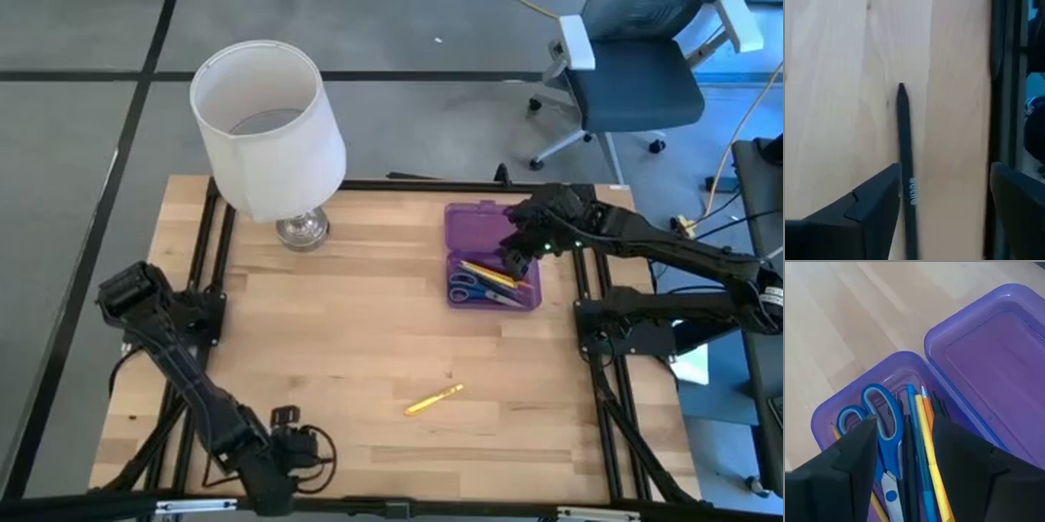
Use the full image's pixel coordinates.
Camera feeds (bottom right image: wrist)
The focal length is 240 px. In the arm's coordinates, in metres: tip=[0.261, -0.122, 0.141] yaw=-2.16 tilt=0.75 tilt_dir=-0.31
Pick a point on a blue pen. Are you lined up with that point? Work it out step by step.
Blue pen: pixel (922, 455)
Going straight down, the gripper lands at: (928, 457)
Offset right in the picture ≈ -0.006 m
Offset up in the picture ≈ 0.002 m
Picture right, in the arm's axes = (cos(yaw), sin(yaw)) = (cos(-2.16), sin(-2.16)) = (-0.556, -0.831)
Picture up, in the arm's axes = (-sin(yaw), cos(yaw)) = (0.831, -0.556)
Move = offset right × picture right + offset up × picture up = -0.006 × (-0.556, -0.831) + 0.002 × (0.831, -0.556) = (0.005, 0.004) m
New position = tip + move = (0.261, -0.122) + (0.005, 0.004) = (0.266, -0.118) m
Length of the move = √(0.005² + 0.004²) = 0.006 m
Lined up (within 0.02 m)? 0.006 < 0.02, so yes
